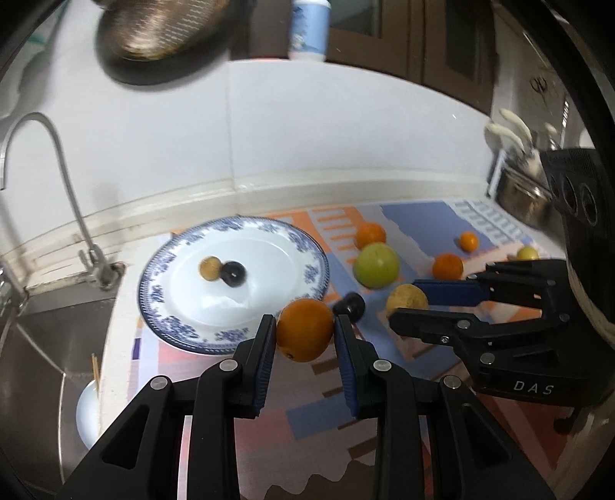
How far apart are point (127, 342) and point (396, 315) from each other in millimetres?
239

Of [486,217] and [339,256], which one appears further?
[486,217]

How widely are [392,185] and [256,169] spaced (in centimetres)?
26.0

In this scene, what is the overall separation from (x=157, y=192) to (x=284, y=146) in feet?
0.689

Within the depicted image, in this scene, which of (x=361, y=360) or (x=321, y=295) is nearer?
(x=361, y=360)

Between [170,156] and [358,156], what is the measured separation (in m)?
0.309

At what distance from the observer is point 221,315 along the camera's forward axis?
20.9cm

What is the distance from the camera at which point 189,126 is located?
262 millimetres

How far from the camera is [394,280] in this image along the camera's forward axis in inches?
9.45

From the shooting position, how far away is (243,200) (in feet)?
1.146

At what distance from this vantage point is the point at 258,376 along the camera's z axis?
7.9cm

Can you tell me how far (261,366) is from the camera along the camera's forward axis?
85 millimetres

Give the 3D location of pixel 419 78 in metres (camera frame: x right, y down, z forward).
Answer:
(0.253, -0.405, 0.362)

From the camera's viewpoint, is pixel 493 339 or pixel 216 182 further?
pixel 216 182

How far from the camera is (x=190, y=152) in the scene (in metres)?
0.285

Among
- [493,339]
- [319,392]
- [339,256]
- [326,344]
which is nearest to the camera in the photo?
[493,339]

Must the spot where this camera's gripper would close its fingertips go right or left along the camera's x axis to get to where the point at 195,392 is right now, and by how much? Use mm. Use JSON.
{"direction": "left", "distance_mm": 40}

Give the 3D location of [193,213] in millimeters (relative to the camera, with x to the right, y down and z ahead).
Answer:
(-171, -74, 331)

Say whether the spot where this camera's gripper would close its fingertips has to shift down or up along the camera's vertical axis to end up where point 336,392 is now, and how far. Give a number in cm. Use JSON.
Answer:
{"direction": "down", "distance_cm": 6.5}

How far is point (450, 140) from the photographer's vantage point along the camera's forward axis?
416mm

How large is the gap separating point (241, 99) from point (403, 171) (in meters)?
0.336

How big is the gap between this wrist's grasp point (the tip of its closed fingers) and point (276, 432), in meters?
0.087

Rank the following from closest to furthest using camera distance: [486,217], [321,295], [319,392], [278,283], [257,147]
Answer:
[319,392] → [321,295] → [278,283] → [257,147] → [486,217]

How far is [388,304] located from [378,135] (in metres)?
0.343

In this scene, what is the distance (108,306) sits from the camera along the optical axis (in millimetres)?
222

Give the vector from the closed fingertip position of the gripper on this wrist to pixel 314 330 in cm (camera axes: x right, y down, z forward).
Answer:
(0.5, 0.0, -1.6)

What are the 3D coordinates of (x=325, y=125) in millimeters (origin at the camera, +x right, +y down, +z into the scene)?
(32, -214, 328)
